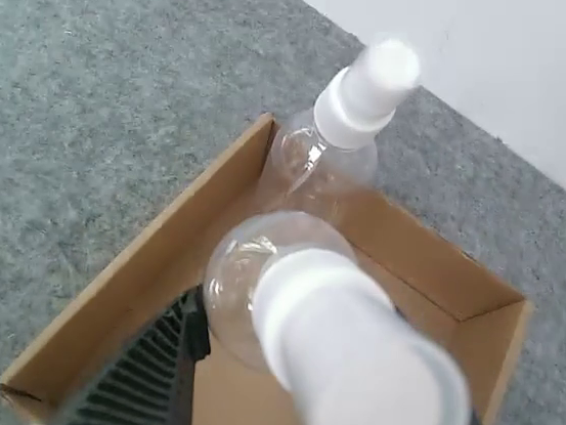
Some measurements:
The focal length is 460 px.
In this image, the depth of the spot at pixel [142, 0] is roughly 13 inches.
In this image, the depth of the spot at pixel [61, 81] is roughly 11 inches.
In this image, the depth of the spot at pixel [449, 161] is roughly 13 inches.
In this image, the depth of the spot at pixel [63, 381] is roughly 8 inches.
In this image, the depth of the spot at pixel [116, 365] is roughly 4 inches.
In this image, the depth of the spot at pixel [423, 177] is roughly 12 inches.
